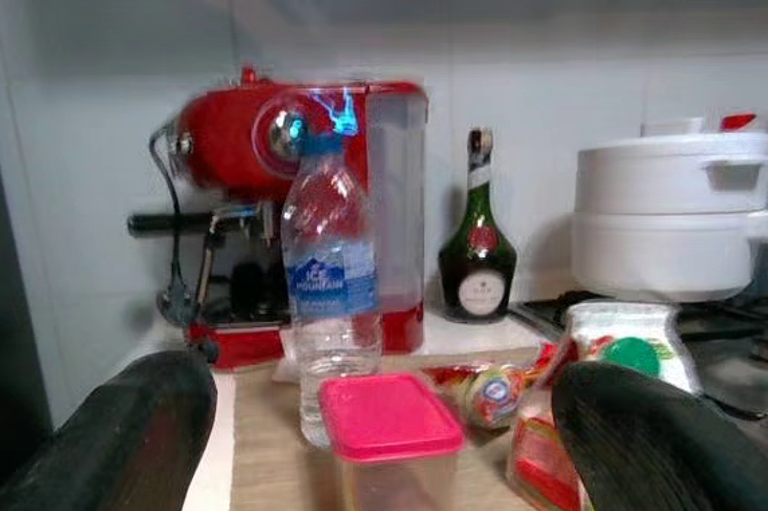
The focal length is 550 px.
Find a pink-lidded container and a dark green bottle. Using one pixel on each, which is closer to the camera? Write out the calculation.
Pink-lidded container: at (390, 464), depth: about 25.4 cm
Dark green bottle: at (478, 239), depth: about 66.7 cm
Comparison: 25.4 < 66.7
Answer: pink-lidded container
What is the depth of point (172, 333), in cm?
68.2
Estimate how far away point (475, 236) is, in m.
0.668
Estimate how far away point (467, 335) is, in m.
0.649
